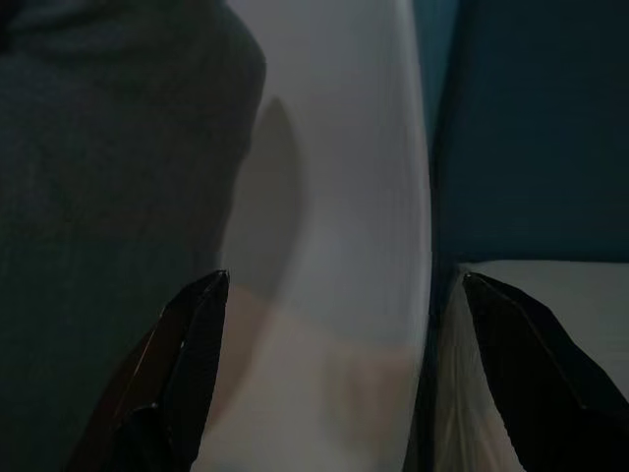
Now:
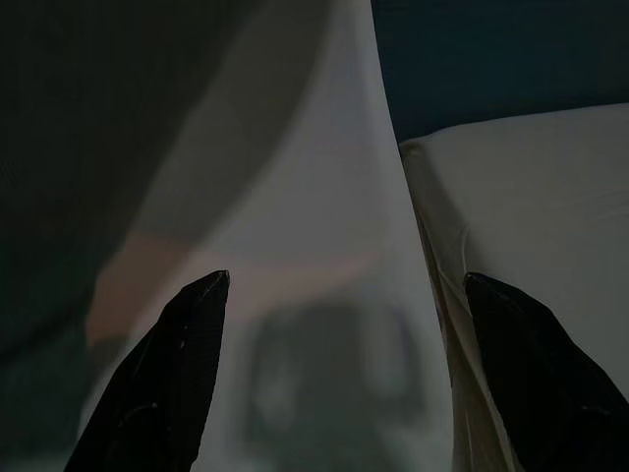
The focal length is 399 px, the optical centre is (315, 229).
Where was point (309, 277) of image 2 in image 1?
[366, 352]
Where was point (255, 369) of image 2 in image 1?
[327, 395]
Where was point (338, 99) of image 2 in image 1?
[402, 252]
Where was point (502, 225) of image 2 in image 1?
hidden
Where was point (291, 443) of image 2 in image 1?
[338, 438]
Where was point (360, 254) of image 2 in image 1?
[397, 345]
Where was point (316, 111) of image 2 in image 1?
[389, 256]
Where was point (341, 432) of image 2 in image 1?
[364, 439]
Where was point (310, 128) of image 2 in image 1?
[383, 264]
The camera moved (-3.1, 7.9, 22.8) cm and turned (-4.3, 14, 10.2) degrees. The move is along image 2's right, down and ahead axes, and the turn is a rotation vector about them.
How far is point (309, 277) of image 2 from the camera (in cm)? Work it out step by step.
In image 1: (366, 352)
Lens distortion: small
With the camera's turn undone = (366, 352) rotated by (4.3, -14, -10.2) degrees = (286, 317)
Parallax in y = 317 - 277 = 40 px
Pixels from centre = 317 - 229 = 88 px
Depth = (focal length * move down - pixels from centre * move ahead) / parallax = (399 * 7.9 - 88 * 22.8) / 40 = (3152.1 - 2006.4) / 40 = 1145.7 / 40 = 28.6 cm
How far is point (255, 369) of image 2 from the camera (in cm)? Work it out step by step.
In image 1: (327, 395)
Lens distortion: small
With the camera's turn undone = (327, 395) rotated by (4.3, -14, -10.2) degrees = (256, 367)
Parallax in y = 367 - 369 = -2 px, too small to triangulate
Estimated depth ~ 24.5 cm
